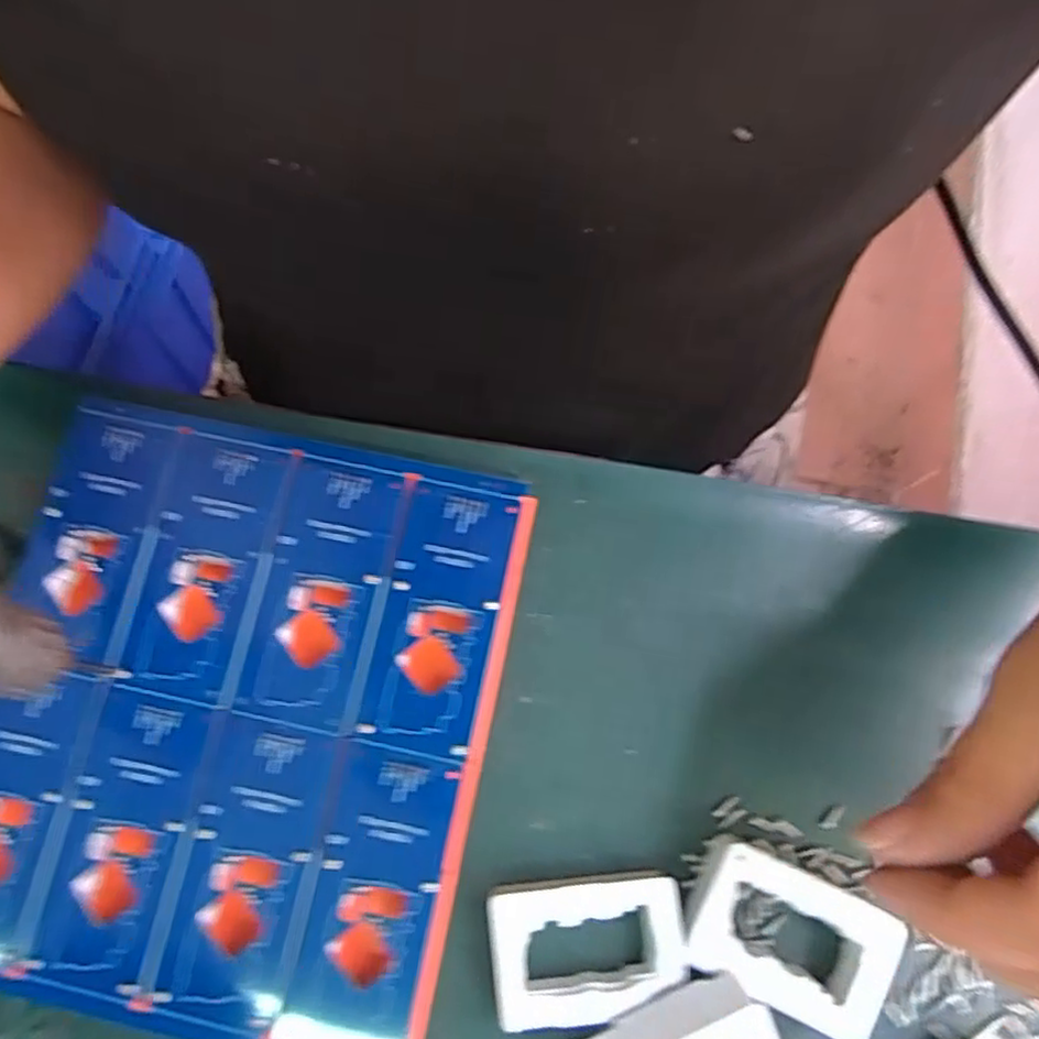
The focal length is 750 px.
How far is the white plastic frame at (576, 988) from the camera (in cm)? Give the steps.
Edge pixels: (490, 954), (687, 954)
Physical size ≈ 6.1 cm
Size in pixels = 687 - 490 = 197 px
Depth = focal length × physical size / size in pixels = 750 × 6.1 / 197 = 23.2 cm
